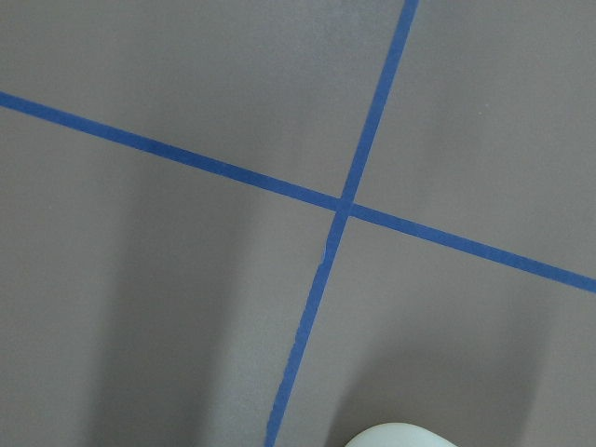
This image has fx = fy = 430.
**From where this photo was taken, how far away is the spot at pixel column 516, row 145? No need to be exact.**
~322 millimetres

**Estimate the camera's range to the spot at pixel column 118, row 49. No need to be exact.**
~313 millimetres

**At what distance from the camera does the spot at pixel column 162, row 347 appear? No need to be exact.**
~327 millimetres

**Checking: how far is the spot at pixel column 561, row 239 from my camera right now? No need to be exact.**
~328 millimetres

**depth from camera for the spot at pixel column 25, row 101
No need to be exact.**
~313 millimetres

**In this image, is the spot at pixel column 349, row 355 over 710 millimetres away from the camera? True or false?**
false

